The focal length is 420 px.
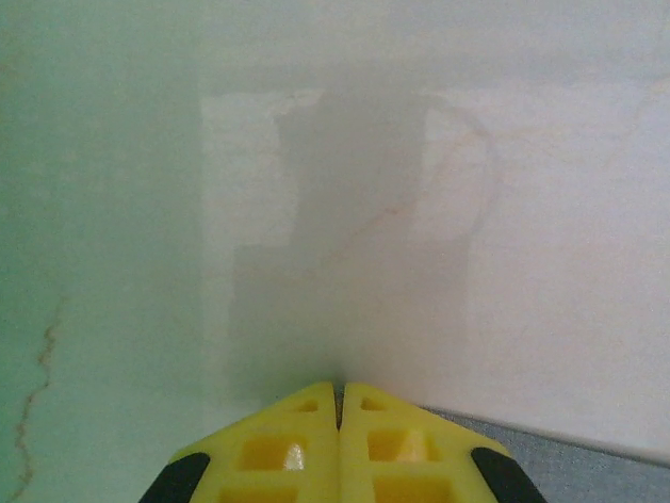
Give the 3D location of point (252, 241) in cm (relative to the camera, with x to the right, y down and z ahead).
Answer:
(-1.7, -0.2, 8.7)

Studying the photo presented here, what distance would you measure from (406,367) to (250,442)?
3.9cm

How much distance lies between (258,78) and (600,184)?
7.0 centimetres

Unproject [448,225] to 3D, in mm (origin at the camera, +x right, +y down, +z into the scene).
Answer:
(23, -5, 85)

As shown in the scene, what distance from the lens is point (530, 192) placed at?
83 mm

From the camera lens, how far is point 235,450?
0.065m

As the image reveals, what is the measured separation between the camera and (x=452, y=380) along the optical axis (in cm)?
9.3

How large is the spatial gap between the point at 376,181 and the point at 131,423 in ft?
0.261

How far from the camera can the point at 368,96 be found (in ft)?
0.260

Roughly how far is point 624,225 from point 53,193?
0.383ft

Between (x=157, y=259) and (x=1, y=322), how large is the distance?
0.130 feet

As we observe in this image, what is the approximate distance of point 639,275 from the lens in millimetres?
86

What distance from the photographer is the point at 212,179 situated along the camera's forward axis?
8.4 cm

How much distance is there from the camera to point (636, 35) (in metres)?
0.076

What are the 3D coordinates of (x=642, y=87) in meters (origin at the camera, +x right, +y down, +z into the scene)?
(0.058, -0.031, 0.078)

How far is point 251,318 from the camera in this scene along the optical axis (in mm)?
91

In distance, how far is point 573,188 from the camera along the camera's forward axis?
82 mm

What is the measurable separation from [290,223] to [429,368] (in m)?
0.044
